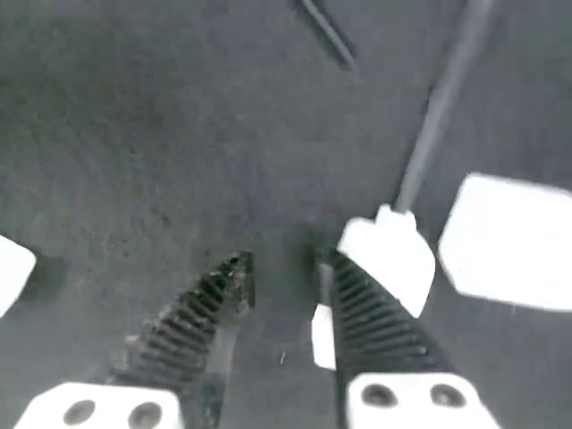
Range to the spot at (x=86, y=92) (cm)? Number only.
12.5

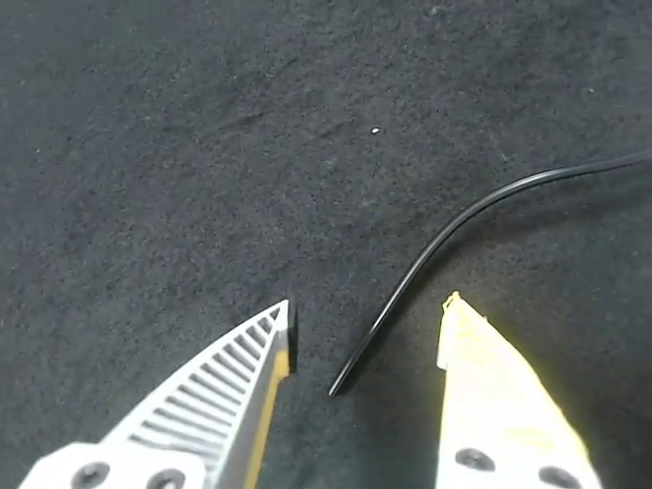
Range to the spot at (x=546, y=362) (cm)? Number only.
13.3

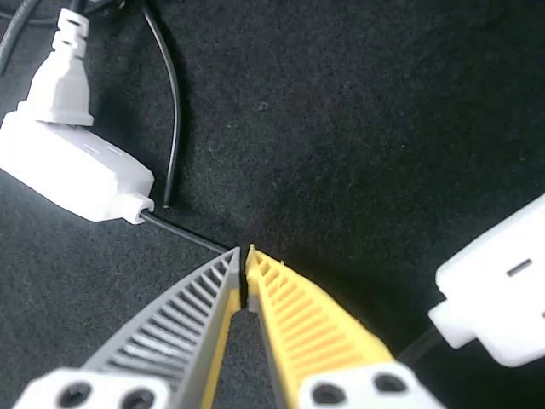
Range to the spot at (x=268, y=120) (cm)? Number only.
13.5

